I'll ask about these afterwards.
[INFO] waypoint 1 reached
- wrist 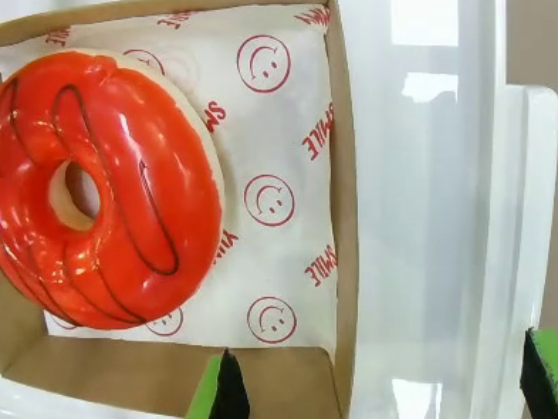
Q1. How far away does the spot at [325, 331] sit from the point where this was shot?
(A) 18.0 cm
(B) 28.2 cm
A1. (A) 18.0 cm

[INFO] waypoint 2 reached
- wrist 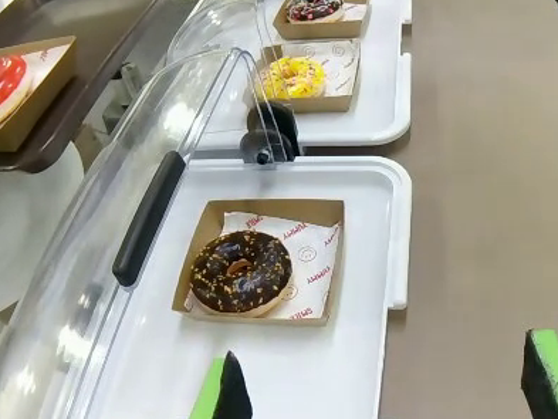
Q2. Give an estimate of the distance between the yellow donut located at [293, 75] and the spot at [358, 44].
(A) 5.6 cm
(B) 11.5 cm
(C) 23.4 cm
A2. (B) 11.5 cm

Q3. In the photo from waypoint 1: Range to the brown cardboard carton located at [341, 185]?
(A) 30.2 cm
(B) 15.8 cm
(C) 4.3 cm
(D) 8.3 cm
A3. (B) 15.8 cm

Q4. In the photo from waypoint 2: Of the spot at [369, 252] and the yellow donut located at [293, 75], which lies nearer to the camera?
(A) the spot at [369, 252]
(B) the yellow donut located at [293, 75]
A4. (A) the spot at [369, 252]

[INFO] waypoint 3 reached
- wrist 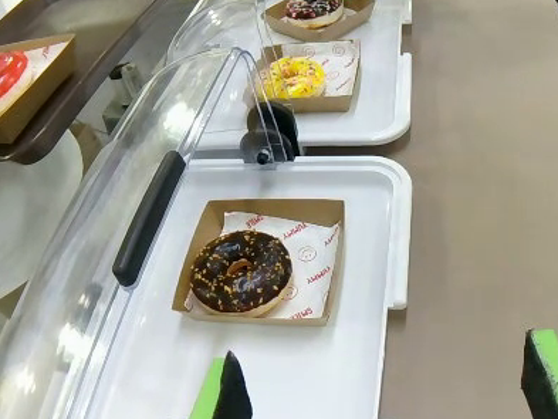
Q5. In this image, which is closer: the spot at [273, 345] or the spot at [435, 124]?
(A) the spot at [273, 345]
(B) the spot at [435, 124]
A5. (A) the spot at [273, 345]

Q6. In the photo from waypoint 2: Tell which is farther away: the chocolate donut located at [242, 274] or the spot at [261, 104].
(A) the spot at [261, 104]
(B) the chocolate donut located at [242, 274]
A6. (A) the spot at [261, 104]

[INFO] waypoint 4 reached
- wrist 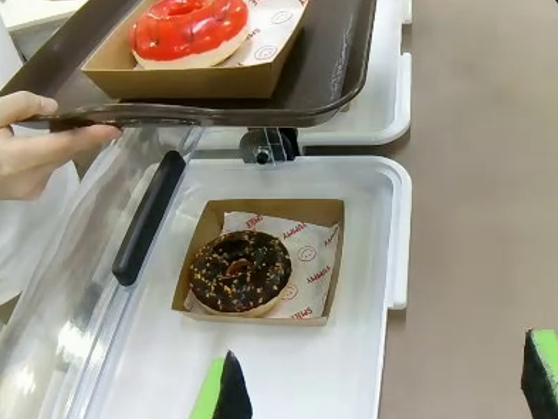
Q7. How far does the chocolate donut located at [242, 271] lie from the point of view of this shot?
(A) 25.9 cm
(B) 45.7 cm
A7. (B) 45.7 cm

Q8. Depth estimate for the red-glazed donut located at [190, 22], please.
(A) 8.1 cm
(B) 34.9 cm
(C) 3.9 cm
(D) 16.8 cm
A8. (B) 34.9 cm

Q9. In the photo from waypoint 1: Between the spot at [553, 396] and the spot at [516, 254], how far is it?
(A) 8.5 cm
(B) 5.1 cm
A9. (B) 5.1 cm

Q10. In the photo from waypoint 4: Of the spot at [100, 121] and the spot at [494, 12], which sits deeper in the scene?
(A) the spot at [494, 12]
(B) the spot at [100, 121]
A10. (A) the spot at [494, 12]

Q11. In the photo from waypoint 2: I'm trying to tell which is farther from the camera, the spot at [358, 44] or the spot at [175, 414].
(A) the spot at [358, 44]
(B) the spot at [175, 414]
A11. (A) the spot at [358, 44]

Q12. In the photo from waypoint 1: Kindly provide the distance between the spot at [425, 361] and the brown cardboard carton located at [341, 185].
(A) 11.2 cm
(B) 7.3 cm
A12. (B) 7.3 cm

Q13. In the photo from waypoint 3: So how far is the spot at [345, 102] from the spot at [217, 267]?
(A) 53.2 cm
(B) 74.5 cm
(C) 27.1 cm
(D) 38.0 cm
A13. (C) 27.1 cm

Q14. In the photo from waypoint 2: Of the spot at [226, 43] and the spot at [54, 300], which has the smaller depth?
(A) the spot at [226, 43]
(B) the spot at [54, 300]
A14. (B) the spot at [54, 300]

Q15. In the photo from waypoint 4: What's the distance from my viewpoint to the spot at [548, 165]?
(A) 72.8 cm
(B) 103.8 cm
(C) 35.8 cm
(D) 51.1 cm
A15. (D) 51.1 cm

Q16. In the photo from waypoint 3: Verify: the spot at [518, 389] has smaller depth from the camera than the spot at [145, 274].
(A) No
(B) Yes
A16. (B) Yes

